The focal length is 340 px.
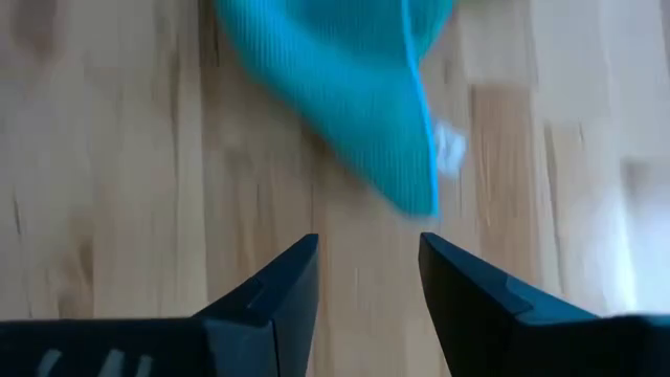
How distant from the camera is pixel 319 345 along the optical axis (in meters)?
0.147

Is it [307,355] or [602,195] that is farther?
[602,195]

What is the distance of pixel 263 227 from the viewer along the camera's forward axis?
0.148 metres

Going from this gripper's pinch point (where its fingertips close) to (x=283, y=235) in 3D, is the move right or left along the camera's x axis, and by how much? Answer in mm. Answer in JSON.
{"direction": "left", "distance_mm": 34}

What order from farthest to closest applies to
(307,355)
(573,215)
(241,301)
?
1. (573,215)
2. (307,355)
3. (241,301)

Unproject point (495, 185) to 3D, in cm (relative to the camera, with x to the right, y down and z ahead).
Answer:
(7.9, -0.2, 16.8)

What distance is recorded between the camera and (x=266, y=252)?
0.483 feet

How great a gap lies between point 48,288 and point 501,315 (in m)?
0.160

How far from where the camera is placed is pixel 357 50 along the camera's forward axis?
0.142 metres

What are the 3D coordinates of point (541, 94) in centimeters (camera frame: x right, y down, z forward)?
(10.8, -5.0, 17.8)

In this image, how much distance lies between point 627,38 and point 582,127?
63mm

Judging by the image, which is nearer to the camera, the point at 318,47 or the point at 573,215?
the point at 318,47

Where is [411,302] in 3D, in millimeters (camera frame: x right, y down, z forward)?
(35, 52, 156)

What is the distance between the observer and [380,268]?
0.155 metres

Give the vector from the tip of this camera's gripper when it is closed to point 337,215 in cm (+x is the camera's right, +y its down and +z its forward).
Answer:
(-1.0, -0.7, 4.5)

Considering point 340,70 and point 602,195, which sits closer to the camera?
point 340,70

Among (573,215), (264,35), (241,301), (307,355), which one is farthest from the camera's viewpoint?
(573,215)

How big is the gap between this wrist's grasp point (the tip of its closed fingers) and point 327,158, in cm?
5.9

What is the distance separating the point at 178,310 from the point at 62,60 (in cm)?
11.5

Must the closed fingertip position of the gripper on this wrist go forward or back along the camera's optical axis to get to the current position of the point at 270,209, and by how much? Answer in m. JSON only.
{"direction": "forward", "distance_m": 0.040}

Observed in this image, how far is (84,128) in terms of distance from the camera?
0.139 meters

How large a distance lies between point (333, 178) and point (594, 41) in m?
0.167

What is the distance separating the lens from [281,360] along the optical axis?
0.061m

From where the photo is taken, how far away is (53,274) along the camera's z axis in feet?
0.435

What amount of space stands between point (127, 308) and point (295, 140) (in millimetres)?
98

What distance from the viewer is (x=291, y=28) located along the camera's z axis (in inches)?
5.59

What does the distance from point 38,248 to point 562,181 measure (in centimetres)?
24.1
